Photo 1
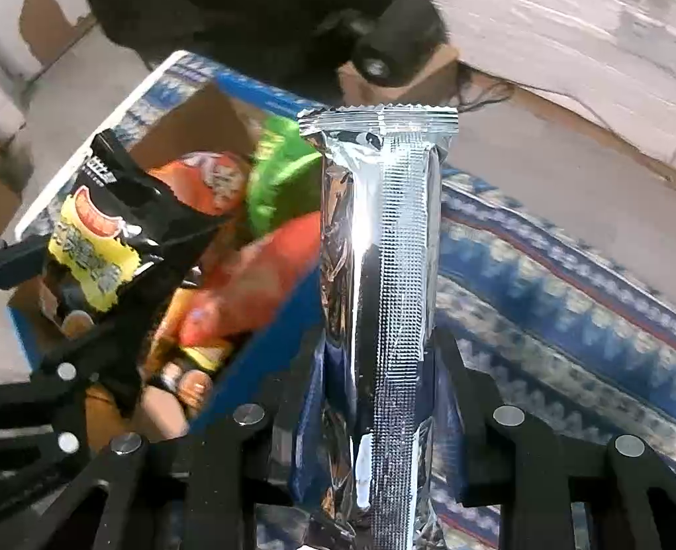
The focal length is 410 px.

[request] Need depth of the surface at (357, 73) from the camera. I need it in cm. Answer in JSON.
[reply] {"value_cm": 79.7}
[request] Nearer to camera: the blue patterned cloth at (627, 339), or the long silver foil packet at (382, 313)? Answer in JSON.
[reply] {"value": "long silver foil packet"}
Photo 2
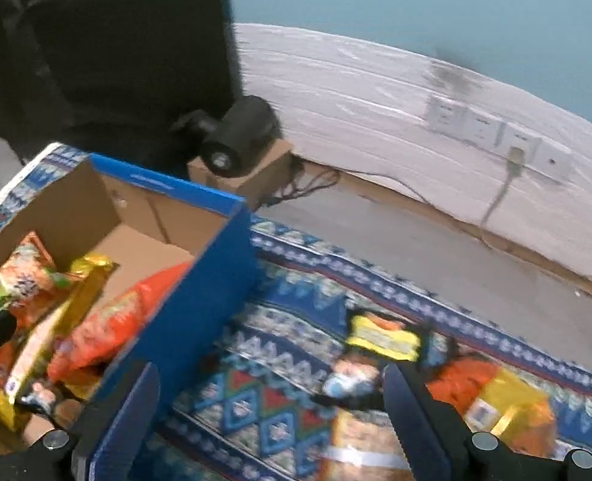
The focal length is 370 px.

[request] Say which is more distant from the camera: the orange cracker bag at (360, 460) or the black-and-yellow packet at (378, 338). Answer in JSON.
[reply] {"value": "black-and-yellow packet"}
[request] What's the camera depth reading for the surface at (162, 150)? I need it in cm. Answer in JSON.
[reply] {"value_cm": 83.0}
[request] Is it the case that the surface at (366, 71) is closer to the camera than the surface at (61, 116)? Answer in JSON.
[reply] {"value": false}
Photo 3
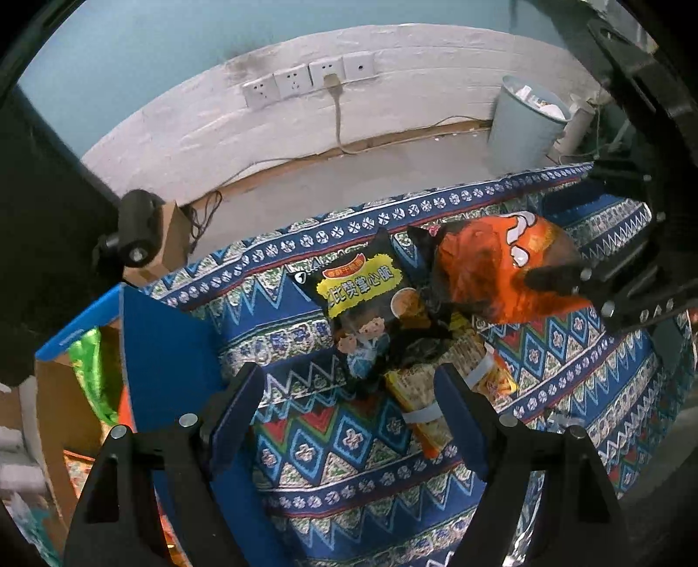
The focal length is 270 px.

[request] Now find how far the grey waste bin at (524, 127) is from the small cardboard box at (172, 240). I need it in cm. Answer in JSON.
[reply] {"value_cm": 104.4}
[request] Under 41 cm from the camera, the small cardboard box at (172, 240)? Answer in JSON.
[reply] {"value": false}
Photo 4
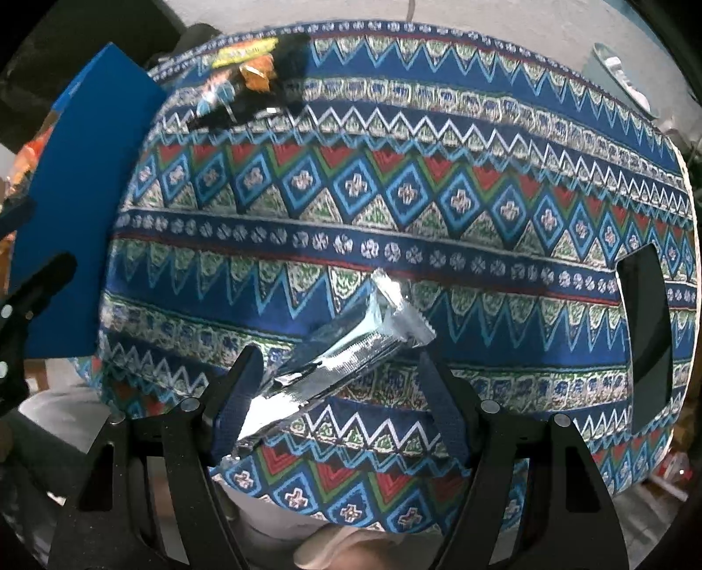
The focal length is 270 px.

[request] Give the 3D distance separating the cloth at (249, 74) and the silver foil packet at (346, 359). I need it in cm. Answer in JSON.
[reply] {"value_cm": 19.6}
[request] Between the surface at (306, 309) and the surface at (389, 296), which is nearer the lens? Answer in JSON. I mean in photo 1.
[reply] {"value": "surface at (389, 296)"}
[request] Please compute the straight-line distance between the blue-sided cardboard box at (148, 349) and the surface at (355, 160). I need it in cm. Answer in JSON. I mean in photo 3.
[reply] {"value_cm": 77.5}
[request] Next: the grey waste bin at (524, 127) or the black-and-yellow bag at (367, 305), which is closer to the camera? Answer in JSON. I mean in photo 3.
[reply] {"value": "black-and-yellow bag"}
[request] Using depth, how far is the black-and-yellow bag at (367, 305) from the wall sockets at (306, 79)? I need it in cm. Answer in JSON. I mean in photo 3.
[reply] {"value_cm": 63.7}
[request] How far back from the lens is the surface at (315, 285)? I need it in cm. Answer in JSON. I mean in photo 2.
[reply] {"value_cm": 35.2}
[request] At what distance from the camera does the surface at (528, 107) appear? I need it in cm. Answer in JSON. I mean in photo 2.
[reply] {"value_cm": 60.9}
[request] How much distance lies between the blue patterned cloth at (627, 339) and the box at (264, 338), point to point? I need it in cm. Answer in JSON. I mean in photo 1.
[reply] {"value_cm": 26.9}
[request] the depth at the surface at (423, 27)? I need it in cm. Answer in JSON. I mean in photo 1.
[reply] {"value_cm": 74.1}
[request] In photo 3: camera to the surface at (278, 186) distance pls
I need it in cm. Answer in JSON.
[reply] {"value_cm": 74.8}
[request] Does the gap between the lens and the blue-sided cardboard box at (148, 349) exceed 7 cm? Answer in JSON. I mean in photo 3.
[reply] {"value": true}
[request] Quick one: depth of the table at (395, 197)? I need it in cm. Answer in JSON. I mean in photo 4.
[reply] {"value_cm": 16.6}
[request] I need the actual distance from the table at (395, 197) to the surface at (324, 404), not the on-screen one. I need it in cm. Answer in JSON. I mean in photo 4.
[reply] {"value_cm": 13.6}
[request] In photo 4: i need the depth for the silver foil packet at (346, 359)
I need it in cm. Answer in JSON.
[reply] {"value_cm": 13.1}
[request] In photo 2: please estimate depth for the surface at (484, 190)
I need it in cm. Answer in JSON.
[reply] {"value_cm": 80.1}
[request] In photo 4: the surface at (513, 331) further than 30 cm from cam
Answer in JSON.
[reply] {"value": false}
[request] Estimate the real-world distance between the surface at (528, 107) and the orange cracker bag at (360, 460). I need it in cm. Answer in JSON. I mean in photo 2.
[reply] {"value_cm": 71.2}
